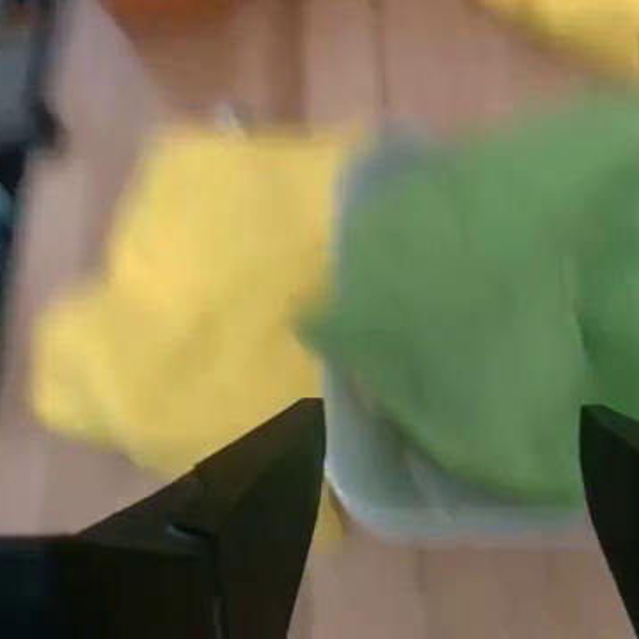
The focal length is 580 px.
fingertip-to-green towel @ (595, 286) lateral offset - right by 1.9 in
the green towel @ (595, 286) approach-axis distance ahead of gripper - 2.9 in
